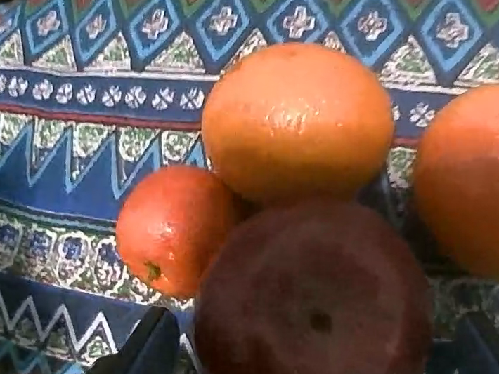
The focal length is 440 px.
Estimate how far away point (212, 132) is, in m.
0.138
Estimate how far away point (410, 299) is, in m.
0.105
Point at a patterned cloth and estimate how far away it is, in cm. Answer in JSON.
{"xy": [17, 118], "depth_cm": 18.0}
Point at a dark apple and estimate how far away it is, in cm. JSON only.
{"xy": [310, 337], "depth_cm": 9.9}
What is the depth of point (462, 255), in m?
0.136
